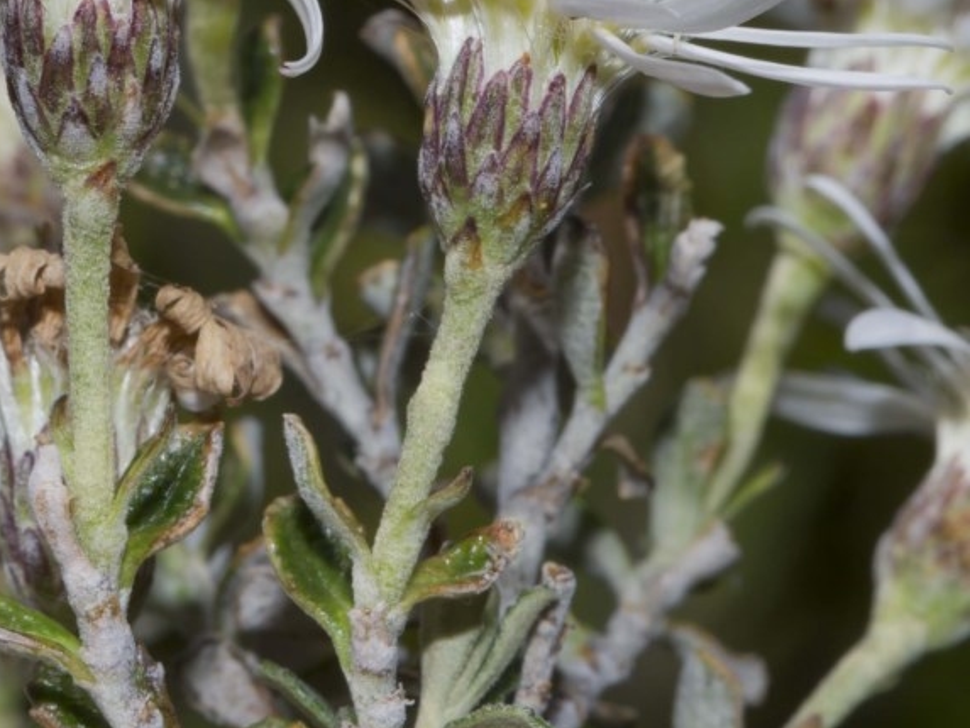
1. Let me know the length of the green stem at (92, 363).
0.5 inches or so.
2. What's the camera depth reading for the green stem at (92, 363)?
Somewhere near 3.6 inches.
3. Need depth of the flower head at (547, 5) from the camera.
3.7 inches.
